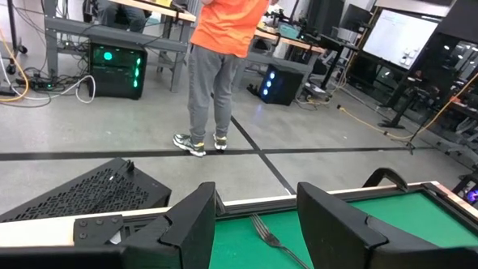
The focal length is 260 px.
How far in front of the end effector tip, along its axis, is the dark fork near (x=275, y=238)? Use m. approximately 0.282 m
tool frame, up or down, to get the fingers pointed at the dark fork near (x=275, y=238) down
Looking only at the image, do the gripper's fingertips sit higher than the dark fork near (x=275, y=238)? yes
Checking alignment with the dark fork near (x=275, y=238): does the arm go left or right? right
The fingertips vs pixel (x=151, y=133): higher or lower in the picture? lower
